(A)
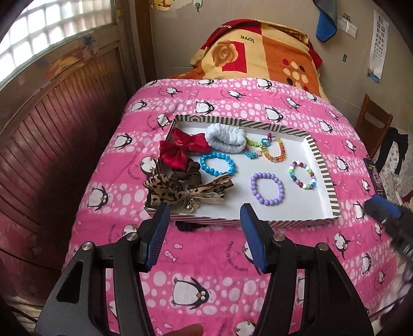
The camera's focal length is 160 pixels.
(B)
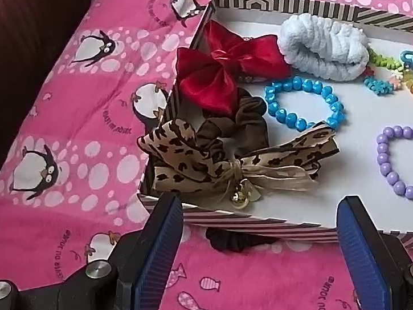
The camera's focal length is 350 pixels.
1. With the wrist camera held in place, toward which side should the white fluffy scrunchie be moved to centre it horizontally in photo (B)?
left
